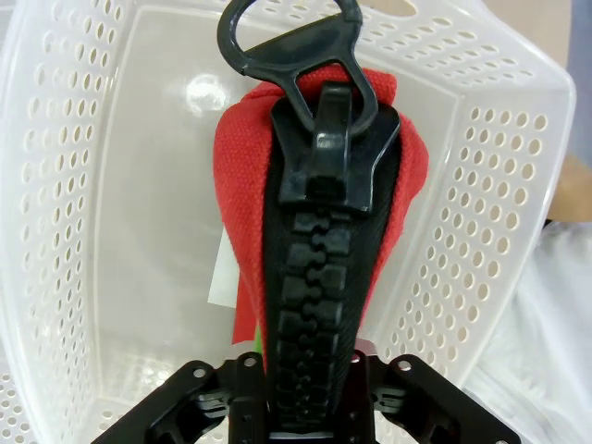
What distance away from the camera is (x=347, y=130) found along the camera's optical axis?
6.9 centimetres

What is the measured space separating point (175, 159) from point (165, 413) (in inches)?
4.72

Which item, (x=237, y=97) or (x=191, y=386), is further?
(x=237, y=97)

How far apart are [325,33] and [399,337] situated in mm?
171

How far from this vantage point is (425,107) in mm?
168

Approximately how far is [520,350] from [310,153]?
30.8 centimetres

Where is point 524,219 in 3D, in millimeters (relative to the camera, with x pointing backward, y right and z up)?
(-125, 101, 4)

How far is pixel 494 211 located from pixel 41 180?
0.200m

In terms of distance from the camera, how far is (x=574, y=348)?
20.9 cm

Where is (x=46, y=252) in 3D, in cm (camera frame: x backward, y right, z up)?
(-12.1, -11.1, -1.1)

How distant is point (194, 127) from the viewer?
6.09 inches

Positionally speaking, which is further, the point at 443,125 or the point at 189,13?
the point at 443,125

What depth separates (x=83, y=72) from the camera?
116mm

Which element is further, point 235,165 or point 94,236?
point 94,236

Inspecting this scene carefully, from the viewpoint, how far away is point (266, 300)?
75 mm

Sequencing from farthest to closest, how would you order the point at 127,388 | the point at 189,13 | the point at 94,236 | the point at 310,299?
the point at 127,388 → the point at 94,236 → the point at 189,13 → the point at 310,299

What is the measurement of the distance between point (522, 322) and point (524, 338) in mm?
16

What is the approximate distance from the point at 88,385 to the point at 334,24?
9.66 inches

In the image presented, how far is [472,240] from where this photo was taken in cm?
15.1

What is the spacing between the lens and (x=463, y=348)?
14.4cm

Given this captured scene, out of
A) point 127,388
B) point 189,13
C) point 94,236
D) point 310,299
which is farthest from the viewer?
point 127,388

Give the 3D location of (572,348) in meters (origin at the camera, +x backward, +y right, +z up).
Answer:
(-0.211, 0.244, -0.106)

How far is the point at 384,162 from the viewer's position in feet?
0.242
